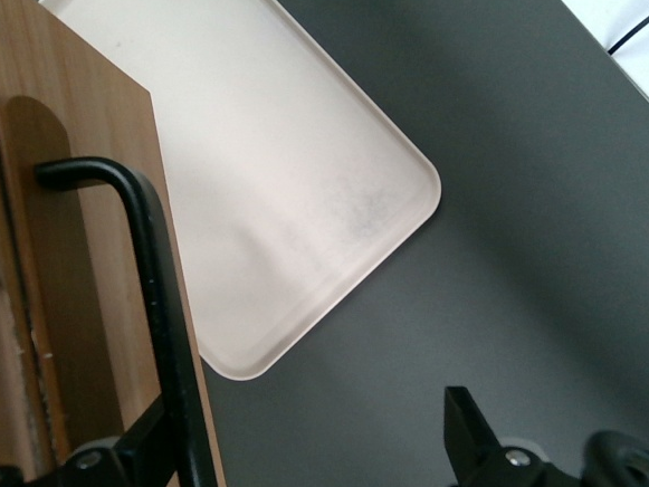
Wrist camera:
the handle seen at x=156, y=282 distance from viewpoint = 5 inches
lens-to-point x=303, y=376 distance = 16 inches
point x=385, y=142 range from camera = 15 inches
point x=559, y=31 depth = 15 inches
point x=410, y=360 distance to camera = 15 inches
